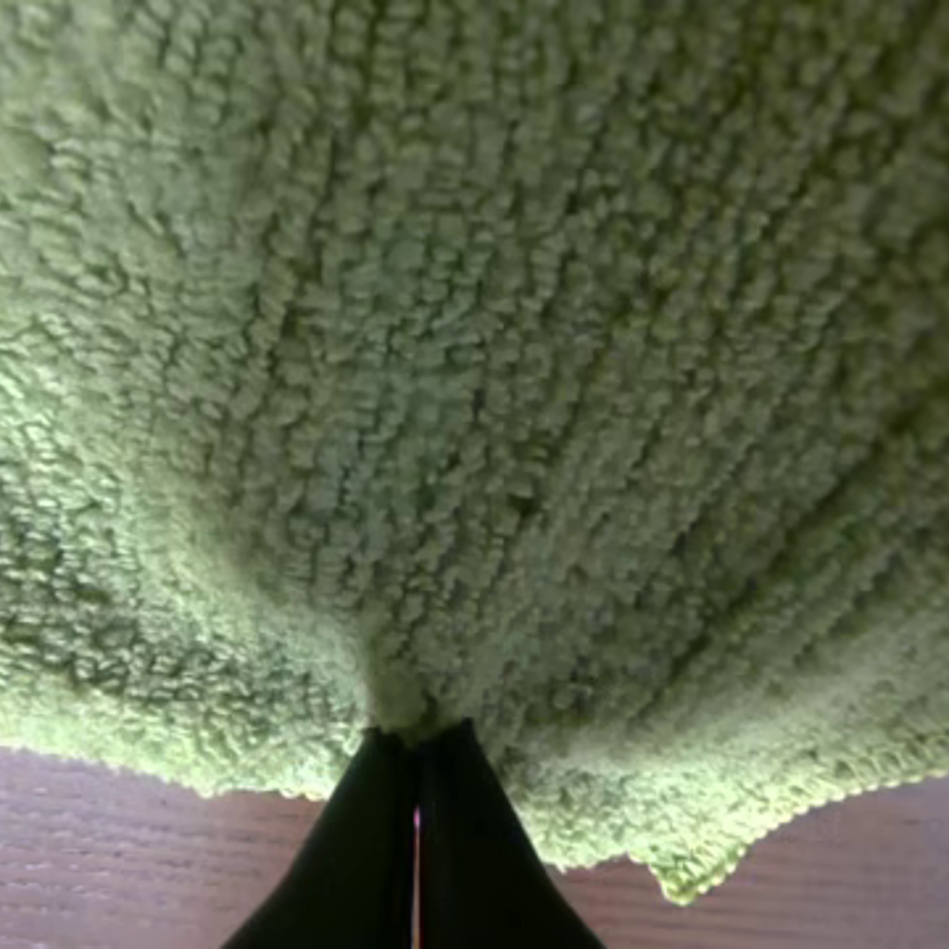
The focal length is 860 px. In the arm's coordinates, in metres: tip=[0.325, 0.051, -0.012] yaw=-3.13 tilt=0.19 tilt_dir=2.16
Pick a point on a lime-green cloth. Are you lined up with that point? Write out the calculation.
Lime-green cloth: at (246, 373)
Going straight down, the gripper lands at: (403, 732)
Offset right in the image ≈ -0.012 m
Offset up in the image ≈ 0.049 m
Image right, in the arm's axes = (cos(yaw), sin(yaw)) = (cos(-3.13), sin(-3.13)) = (-1.000, -0.012)
Image up, in the arm's axes = (-sin(yaw), cos(yaw)) = (0.012, -1.000)
Move = offset right × image right + offset up × image up = -0.012 × (-1.000, -0.012) + 0.049 × (0.012, -1.000) = (0.013, -0.049) m
Goal = tip + move = (0.325, 0.051) + (0.013, -0.049) = (0.338, 0.002) m
Distance to move = √(0.013² + (-0.049)²) = 0.051 m
Lined up (within 0.02 m)? 0.051 ≥ 0.02, so no
